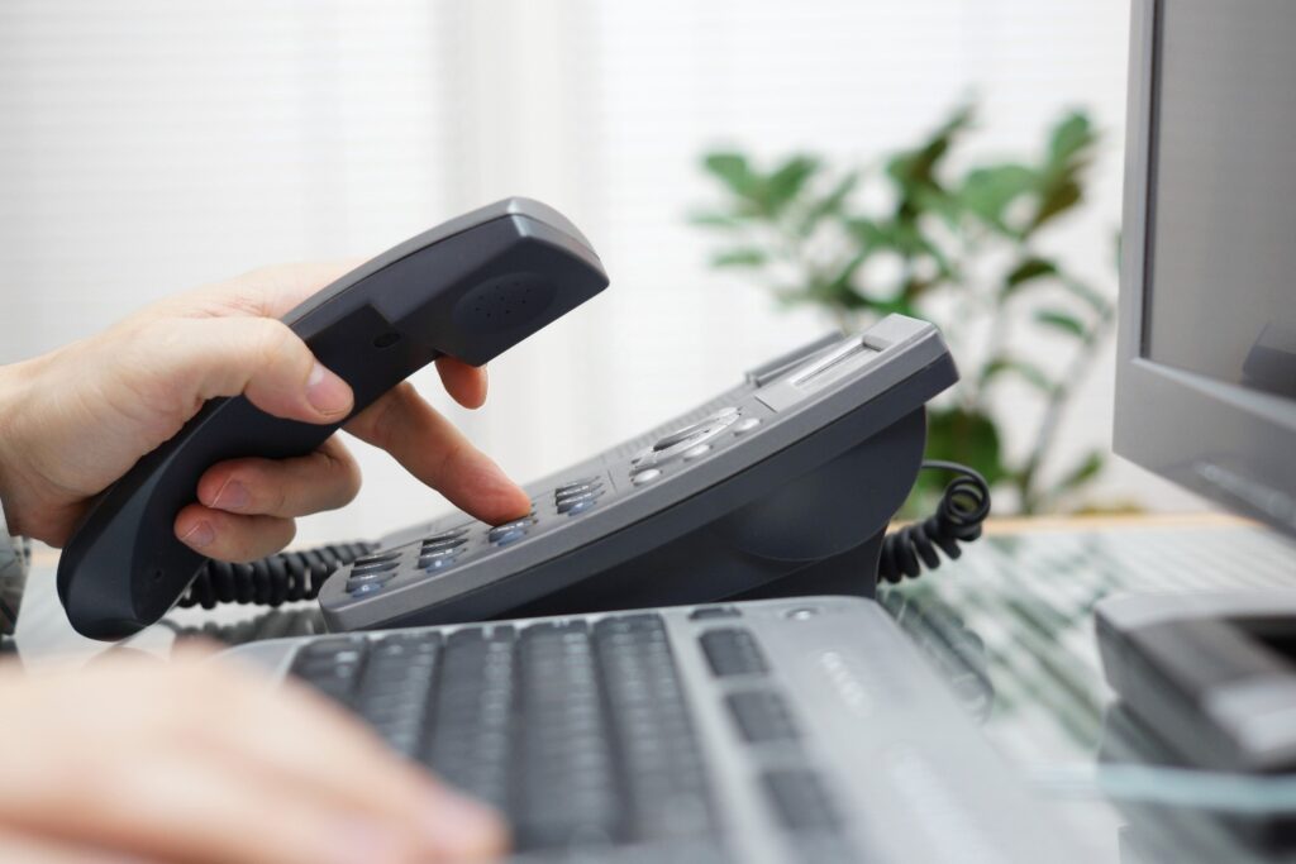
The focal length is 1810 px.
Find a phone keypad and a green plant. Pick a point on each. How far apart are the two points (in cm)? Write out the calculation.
Phone keypad: at (551, 505), depth ≈ 60.1 cm
Green plant: at (938, 277), depth ≈ 152.2 cm
Difference across the image ≈ 31.6 cm
Depth difference = 152.2 - 60.1 = 92.1 cm
Total distance = √(difference across the image² + depth difference²) = √(31.6² + 92.1²) = 97.4 cm
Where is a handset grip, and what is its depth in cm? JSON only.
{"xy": [362, 345], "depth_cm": 58.7}
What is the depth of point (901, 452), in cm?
55.2
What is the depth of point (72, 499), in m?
0.646
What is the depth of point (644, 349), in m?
1.849
